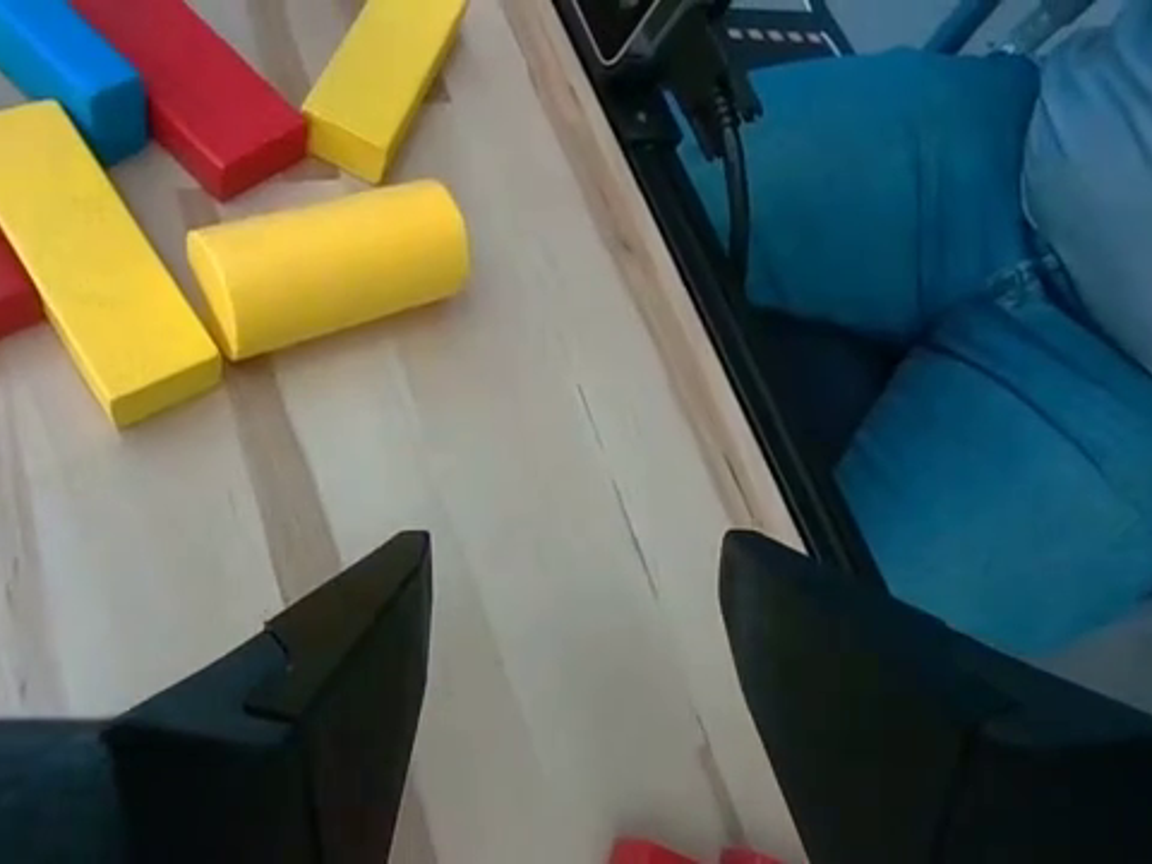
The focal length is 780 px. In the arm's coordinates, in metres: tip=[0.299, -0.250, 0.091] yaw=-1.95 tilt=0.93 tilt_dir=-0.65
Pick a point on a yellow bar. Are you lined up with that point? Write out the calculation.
Yellow bar: at (385, 63)
Where the gripper would land, going straight down: (433, 693)
Error right in the image ~ -0.031 m
Error up in the image ~ 0.162 m
Image right, in the arm's axes = (cos(yaw), sin(yaw)) = (cos(-1.95), sin(-1.95)) = (-0.370, -0.929)
Image up, in the arm's axes = (-sin(yaw), cos(yaw)) = (0.929, -0.370)
Move = error right * image right + error up * image up = -0.031 * (-0.370, -0.929) + 0.162 * (0.929, -0.370) = (0.162, -0.031) m
New position = tip + move = (0.299, -0.250) + (0.162, -0.031) = (0.461, -0.281) m
Distance to move = sqrt(0.162**2 + (-0.031)**2) = 0.165 m
Lined up (within 0.02 m)? 0.165 >= 0.02, so no
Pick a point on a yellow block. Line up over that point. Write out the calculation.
Yellow block: at (118, 310)
Where the gripper would land, going straight down: (433, 693)
Error right in the image ~ -0.079 m
Error up in the image ~ 0.068 m
Image right, in the arm's axes = (cos(yaw), sin(yaw)) = (cos(-1.95), sin(-1.95)) = (-0.370, -0.929)
Image up, in the arm's axes = (-sin(yaw), cos(yaw)) = (0.929, -0.370)
Move = error right * image right + error up * image up = -0.079 * (-0.370, -0.929) + 0.068 * (0.929, -0.370) = (0.092, 0.048) m
New position = tip + move = (0.299, -0.250) + (0.092, 0.048) = (0.391, -0.202) m
Distance to move = sqrt(0.092**2 + 0.048**2) = 0.104 m
Lined up before moving (within 0.02 m)? 0.104 >= 0.02, so no
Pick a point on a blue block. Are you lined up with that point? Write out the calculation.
Blue block: at (44, 46)
Where the gripper would land, going straight down: (433, 693)
Error right in the image ~ -0.107 m
Error up in the image ~ 0.125 m
Image right, in the arm's axes = (cos(yaw), sin(yaw)) = (cos(-1.95), sin(-1.95)) = (-0.370, -0.929)
Image up, in the arm's axes = (-sin(yaw), cos(yaw)) = (0.929, -0.370)
Move = error right * image right + error up * image up = -0.107 * (-0.370, -0.929) + 0.125 * (0.929, -0.370) = (0.156, 0.053) m
New position = tip + move = (0.299, -0.250) + (0.156, 0.053) = (0.455, -0.197) m
Distance to move = sqrt(0.156**2 + 0.053**2) = 0.165 m
Lined up (within 0.02 m)? 0.165 >= 0.02, so no
